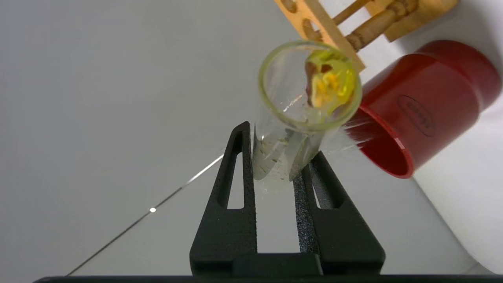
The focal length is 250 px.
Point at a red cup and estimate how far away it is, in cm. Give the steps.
Location: (428, 95)
Opposite edges: (391, 65), (453, 140)
Apparent size = √((453 − 391)² + (140 − 65)²) = 97 px
True size ≈ 7.2 cm
Distance = focal length × true size / apparent size = 250 × 7.2 / 97 = 18.6 cm
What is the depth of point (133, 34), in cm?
37.2
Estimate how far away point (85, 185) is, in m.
0.389
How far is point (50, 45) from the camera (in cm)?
36.8
